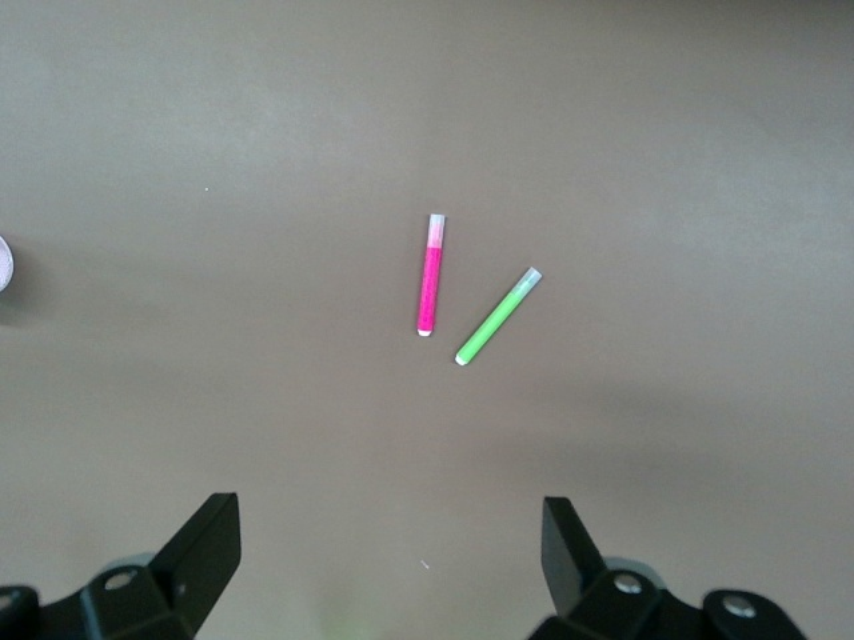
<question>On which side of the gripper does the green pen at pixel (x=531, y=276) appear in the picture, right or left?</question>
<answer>right</answer>
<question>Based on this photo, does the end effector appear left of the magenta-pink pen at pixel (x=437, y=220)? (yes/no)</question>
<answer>yes</answer>
